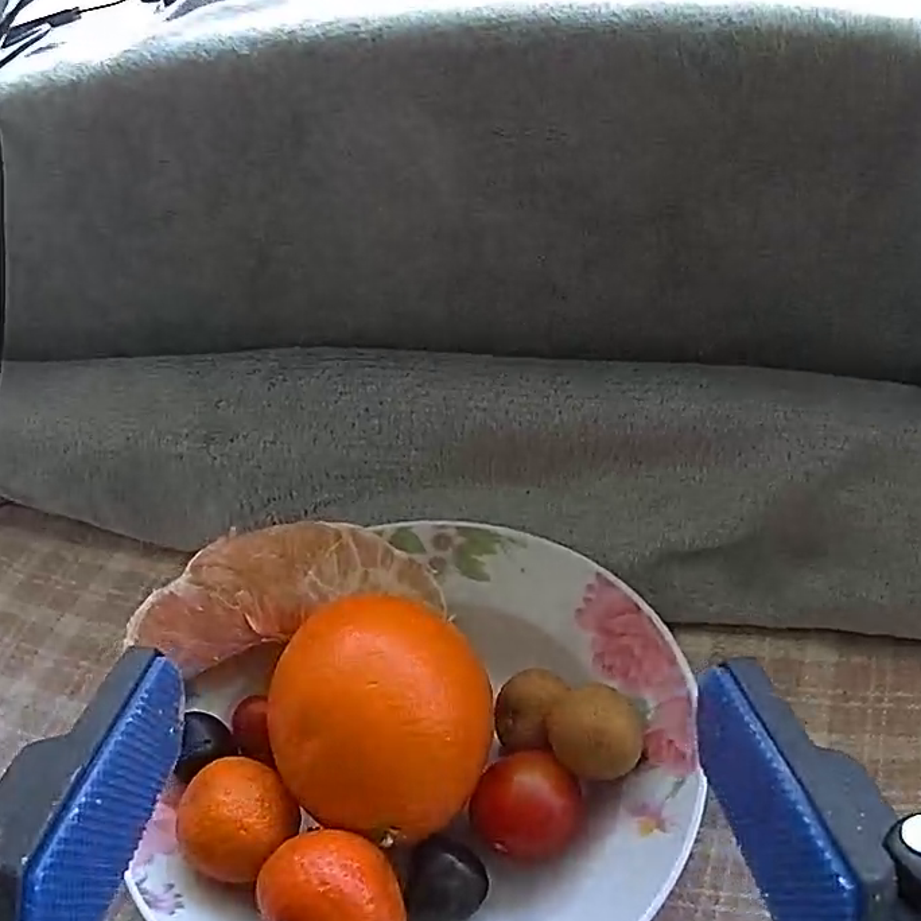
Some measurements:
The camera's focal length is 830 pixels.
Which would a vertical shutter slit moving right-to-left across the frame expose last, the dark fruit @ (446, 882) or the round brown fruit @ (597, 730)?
the dark fruit
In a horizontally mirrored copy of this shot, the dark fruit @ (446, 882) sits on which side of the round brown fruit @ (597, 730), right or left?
right
